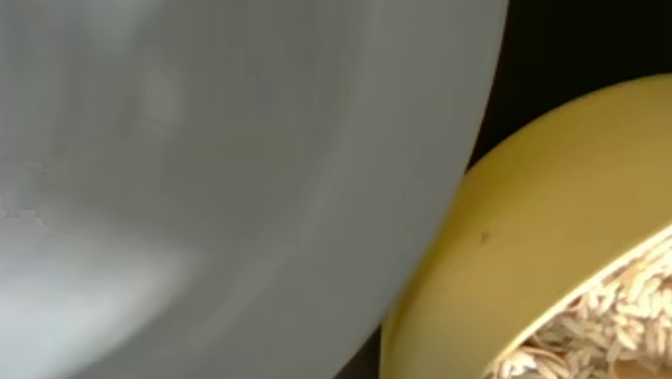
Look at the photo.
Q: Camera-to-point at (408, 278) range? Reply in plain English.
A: The point at (408, 278) has a depth from the camera of 0.088 m.
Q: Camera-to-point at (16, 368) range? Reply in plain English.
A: The point at (16, 368) has a depth from the camera of 0.112 m.
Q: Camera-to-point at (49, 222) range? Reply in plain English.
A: The point at (49, 222) has a depth from the camera of 0.099 m.
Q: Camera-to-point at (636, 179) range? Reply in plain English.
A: The point at (636, 179) has a depth from the camera of 0.069 m.
